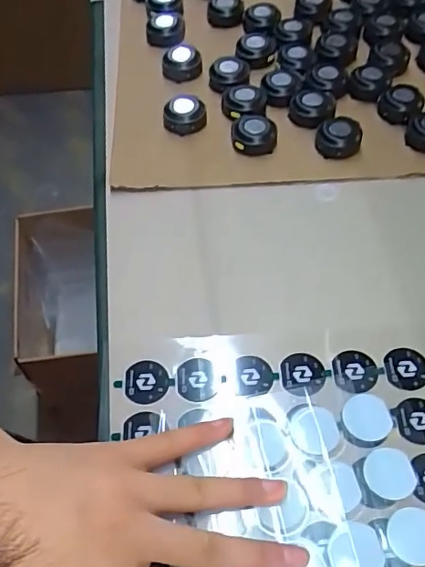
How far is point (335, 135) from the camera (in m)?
0.34
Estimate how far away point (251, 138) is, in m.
0.34
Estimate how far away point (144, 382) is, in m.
0.27
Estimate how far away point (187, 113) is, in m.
0.35
